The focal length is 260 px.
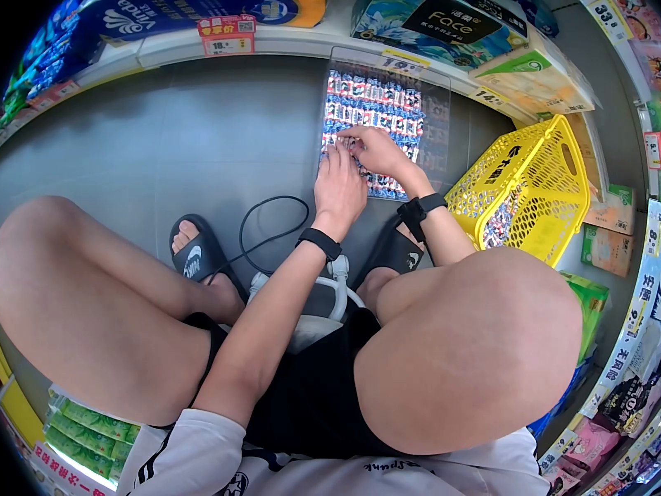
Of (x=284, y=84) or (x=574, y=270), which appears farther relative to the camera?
(x=574, y=270)

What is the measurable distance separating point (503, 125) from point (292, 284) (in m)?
0.761

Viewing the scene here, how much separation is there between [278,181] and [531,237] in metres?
0.685

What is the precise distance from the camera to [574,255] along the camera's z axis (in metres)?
0.628

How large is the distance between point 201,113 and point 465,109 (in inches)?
27.46

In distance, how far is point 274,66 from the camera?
484 millimetres

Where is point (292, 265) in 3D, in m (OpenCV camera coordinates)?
(-0.051, 0.024, 0.337)

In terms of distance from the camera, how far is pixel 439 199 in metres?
0.342

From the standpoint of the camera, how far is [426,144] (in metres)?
0.525

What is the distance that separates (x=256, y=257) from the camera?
1.889 feet

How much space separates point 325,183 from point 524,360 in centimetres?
38.4

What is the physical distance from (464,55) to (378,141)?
0.928 feet

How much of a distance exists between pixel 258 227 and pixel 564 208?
2.760 feet

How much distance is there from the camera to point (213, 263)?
49.4 cm

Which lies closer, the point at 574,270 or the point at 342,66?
the point at 342,66

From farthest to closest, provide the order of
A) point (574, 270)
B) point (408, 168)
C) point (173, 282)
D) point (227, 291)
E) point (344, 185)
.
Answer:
point (574, 270), point (227, 291), point (344, 185), point (408, 168), point (173, 282)

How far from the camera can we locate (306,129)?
535 mm

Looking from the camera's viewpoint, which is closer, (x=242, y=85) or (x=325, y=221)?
(x=325, y=221)

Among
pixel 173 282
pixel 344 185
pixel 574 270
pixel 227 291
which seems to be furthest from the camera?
pixel 574 270

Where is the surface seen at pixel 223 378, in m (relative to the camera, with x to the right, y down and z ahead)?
(-0.116, 0.134, 0.225)

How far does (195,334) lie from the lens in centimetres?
25.1

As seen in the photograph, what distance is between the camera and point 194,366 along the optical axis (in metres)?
0.223

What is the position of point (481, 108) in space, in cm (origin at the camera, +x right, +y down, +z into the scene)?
(43.2, -42.3, 57.0)
